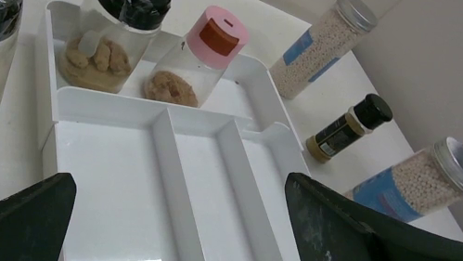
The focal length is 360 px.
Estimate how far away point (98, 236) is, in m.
0.263
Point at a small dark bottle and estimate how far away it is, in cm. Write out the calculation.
Location: (370, 112)
Opposite edges: (309, 152), (386, 103)
Size in pixels = √((386 - 309)² + (152 - 103)²) = 91 px
Actual size ≈ 11.0 cm
Depth = focal length · actual size / size in pixels = 360 · 11.0 / 91 = 43.5 cm
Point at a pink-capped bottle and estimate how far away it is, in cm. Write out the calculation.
Location: (189, 71)
Opposite edges: (175, 45), (220, 77)
Size in pixels = √((220 - 175)² + (77 - 45)²) = 55 px
Actual size ≈ 5.1 cm
Depth = focal length · actual size / size in pixels = 360 · 5.1 / 55 = 33.4 cm
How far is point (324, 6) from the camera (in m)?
0.774
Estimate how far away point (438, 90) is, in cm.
71.9
